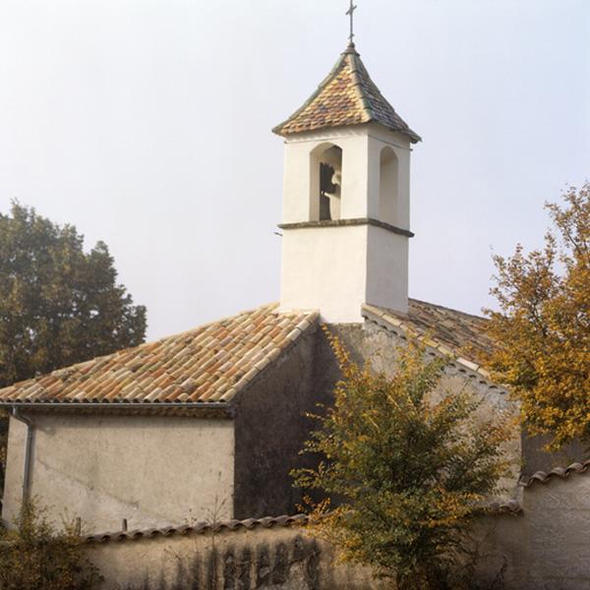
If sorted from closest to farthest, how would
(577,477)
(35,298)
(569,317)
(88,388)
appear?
(577,477)
(569,317)
(88,388)
(35,298)

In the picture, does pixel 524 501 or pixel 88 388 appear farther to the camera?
pixel 88 388

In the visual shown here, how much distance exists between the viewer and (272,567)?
38.8ft

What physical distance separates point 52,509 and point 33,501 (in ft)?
1.20

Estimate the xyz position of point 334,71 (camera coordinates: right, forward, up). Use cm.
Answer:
(77, 1952, 433)

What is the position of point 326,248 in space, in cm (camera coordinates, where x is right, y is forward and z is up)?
(56, 1750, 81)

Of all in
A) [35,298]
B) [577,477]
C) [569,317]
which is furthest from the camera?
[35,298]

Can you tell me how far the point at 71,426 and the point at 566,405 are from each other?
8183mm

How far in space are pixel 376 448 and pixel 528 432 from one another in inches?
151

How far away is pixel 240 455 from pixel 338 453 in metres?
3.70

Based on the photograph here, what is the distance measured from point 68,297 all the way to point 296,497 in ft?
45.2

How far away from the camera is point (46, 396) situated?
55.6ft

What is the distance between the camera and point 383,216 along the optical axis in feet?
61.1

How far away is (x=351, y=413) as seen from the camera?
38.0 ft

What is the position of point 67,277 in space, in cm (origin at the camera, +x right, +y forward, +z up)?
(-636, 2816, 48)

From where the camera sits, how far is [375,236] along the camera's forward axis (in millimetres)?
17453

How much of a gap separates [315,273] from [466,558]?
7190 mm

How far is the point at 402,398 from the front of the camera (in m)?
11.4

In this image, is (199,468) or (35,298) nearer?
(199,468)

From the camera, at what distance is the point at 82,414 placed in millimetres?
16797

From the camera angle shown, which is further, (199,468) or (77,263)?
(77,263)

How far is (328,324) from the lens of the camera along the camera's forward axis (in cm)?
1698

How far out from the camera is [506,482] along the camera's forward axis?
14766 mm
